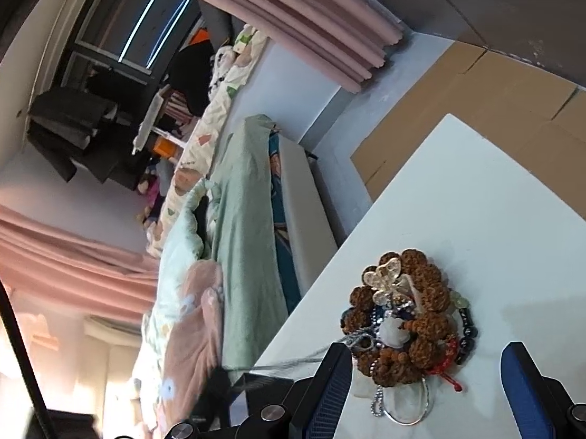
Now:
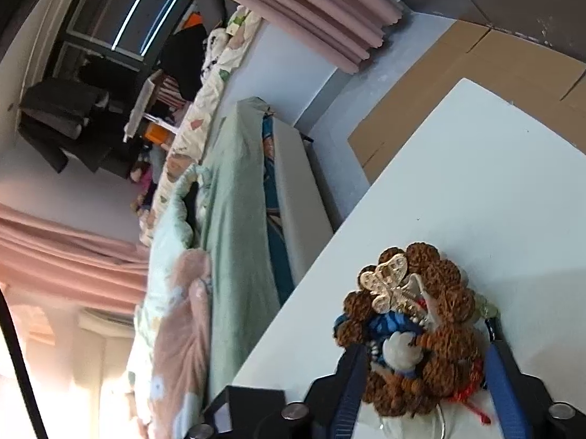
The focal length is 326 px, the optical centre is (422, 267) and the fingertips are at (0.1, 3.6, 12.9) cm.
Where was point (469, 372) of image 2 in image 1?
[445, 350]
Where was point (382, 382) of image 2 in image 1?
[377, 355]
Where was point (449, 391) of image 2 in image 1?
[428, 364]
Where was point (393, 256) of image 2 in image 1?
[390, 259]
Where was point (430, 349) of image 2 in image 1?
[415, 331]
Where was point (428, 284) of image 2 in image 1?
[416, 282]
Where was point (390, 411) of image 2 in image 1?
[383, 380]
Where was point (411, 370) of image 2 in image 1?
[399, 347]
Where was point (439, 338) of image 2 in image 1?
[421, 322]
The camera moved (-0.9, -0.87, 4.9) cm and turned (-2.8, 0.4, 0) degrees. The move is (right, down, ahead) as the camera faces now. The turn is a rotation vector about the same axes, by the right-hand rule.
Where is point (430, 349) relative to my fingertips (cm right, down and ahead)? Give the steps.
In image 1: (415, 331)
Lens distortion: small
With the camera's turn undone = (415, 331) rotated by (2.8, -0.4, 0) degrees = (413, 315)
Parallax in y = 315 - 349 = -34 px
Pixels from centre = 315 - 267 = 48 px
Depth = (focal length * move down - pixels from centre * move ahead) / parallax = (326 * (-0.87) - 48 * 4.9) / (-34) = (-283.62 - 235.2) / (-34) = -518.82 / (-34) = 15.3 cm
Right of the camera = (x - centre x) * depth / focal length = (430 - 422) * 15.3 / 326 = 0.4 cm
Down from the camera = (y - centre y) * depth / focal length = (349 - 267) * 15.3 / 326 = 3.8 cm
Offset = (right, down, depth) - fingertips = (0.4, 3.8, 15.3) - (0.1, 3.6, 12.9) = (0.3, 0.2, 2.4) cm
Would the fingertips close on that exact spot? no
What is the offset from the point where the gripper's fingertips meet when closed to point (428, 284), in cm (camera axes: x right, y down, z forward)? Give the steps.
In image 1: (416, 282)
Lens distortion: small
With the camera's turn undone = (416, 282) rotated by (2.8, -0.4, 0) degrees = (414, 266)
Parallax in y = 266 - 284 = -18 px
Pixels from centre = 266 - 267 = -1 px
Depth = (focal length * move down - pixels from centre * move ahead) / parallax = (326 * (-0.87) - (-1) * 4.9) / (-18) = (-283.62 - (-4.9)) / (-18) = -278.72 / (-18) = 15.5 cm
Right of the camera = (x - centre x) * depth / focal length = (428 - 422) * 15.5 / 326 = 0.3 cm
Down from the camera = (y - centre y) * depth / focal length = (284 - 267) * 15.5 / 326 = 0.8 cm
Offset = (right, down, depth) - fingertips = (0.3, 0.8, 15.5) - (0.1, 3.6, 12.9) = (0.2, -2.8, 2.6) cm
Would the fingertips close on that exact spot? no
